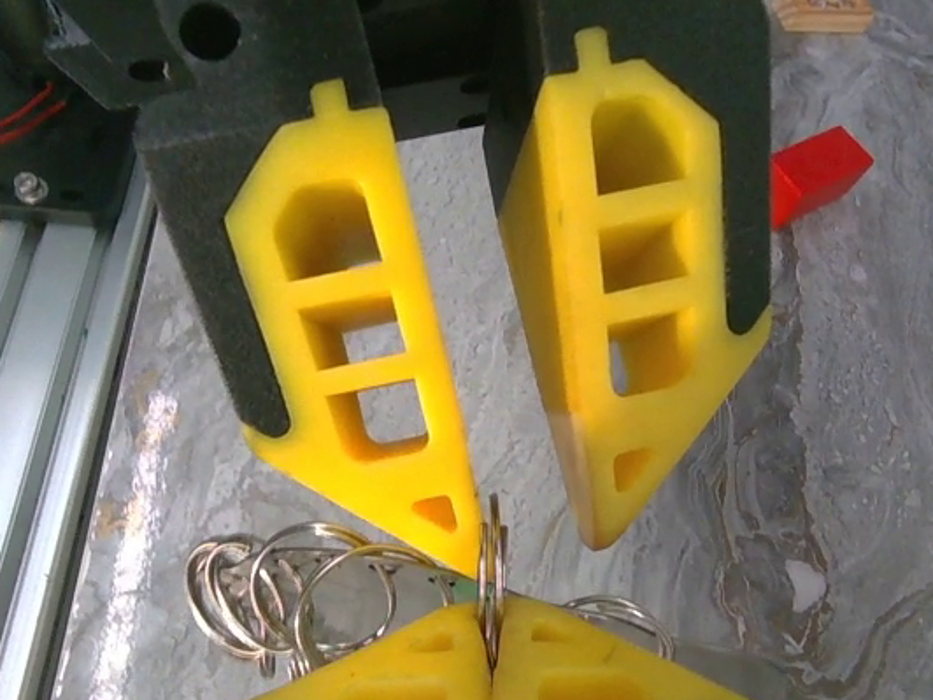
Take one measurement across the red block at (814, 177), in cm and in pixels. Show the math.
Physical size ≈ 3.5 cm
Opposite edges: (798, 144), (827, 202)
Size in pixels = √((827 − 798)² + (202 − 144)²) = 65 px
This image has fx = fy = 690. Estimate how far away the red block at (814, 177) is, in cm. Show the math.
Distance from the camera = focal length × physical size / size in pixels = 690 × 3.5 / 65 = 37.2 cm
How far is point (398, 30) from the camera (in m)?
0.094
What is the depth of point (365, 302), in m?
0.080
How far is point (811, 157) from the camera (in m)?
0.362
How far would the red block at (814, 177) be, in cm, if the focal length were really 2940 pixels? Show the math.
Distance from the camera = focal length × physical size / size in pixels = 2940 × 3.5 / 65 = 158.3 cm
